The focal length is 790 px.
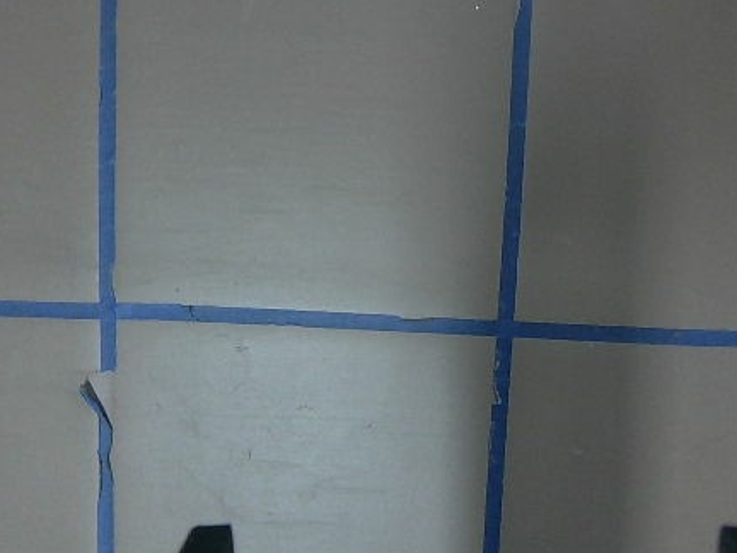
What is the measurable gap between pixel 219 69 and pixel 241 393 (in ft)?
0.642

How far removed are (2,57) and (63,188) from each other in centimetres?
8.4

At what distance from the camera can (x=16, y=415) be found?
0.506m

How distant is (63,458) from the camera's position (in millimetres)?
507

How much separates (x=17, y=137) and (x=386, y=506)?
12.44 inches

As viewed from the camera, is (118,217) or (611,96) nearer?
(611,96)

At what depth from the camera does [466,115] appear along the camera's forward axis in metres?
0.458

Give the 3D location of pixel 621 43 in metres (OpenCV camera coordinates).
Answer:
(0.146, -0.135, 0.446)

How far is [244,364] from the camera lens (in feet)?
1.606

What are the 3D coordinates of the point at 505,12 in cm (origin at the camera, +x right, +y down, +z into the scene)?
(7.9, -15.2, 44.8)

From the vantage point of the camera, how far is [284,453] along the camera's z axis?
495mm

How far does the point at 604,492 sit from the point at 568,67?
0.258m

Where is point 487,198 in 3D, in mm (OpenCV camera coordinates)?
(70, -46, 464)

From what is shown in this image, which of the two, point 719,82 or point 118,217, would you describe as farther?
point 118,217

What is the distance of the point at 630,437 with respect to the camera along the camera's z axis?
47.7cm

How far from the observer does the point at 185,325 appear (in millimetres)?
489

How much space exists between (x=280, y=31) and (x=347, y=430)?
243 mm

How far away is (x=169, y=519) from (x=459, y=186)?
0.905 feet

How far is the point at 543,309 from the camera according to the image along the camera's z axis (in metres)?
0.470

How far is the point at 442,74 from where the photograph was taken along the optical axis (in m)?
0.456
